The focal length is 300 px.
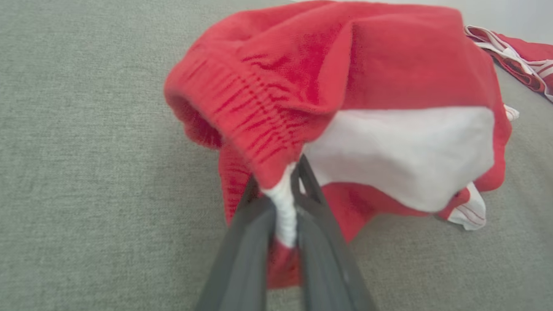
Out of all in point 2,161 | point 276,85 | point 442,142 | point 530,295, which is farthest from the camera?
point 530,295

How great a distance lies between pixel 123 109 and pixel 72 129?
0.097 feet

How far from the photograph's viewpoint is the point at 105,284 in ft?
0.389

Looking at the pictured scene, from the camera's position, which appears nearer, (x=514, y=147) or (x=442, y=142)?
(x=442, y=142)

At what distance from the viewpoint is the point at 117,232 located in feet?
0.432

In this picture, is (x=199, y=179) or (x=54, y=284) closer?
(x=54, y=284)

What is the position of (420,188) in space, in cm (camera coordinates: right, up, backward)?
(5.1, -1.2, -10.6)

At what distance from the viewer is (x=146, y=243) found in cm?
13.2

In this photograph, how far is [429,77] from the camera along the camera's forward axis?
0.106 metres

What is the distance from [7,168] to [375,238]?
0.193 metres

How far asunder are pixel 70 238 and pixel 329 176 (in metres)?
0.114

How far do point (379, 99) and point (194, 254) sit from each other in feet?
0.340

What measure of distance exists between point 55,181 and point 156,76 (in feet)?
0.309

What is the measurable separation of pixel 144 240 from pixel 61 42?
0.161 m

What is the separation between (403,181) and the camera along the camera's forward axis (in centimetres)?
10.7

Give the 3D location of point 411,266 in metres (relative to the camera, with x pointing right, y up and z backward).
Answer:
(0.077, -0.063, -0.169)

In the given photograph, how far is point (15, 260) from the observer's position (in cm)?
11.3

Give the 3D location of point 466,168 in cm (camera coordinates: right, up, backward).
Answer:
(7.1, -0.5, -11.1)

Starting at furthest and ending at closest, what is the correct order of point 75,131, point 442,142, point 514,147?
1. point 514,147
2. point 75,131
3. point 442,142

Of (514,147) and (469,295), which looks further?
(514,147)

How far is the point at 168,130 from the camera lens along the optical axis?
172 millimetres

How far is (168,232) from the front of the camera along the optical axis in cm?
13.8

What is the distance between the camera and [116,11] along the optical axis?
24.3 centimetres
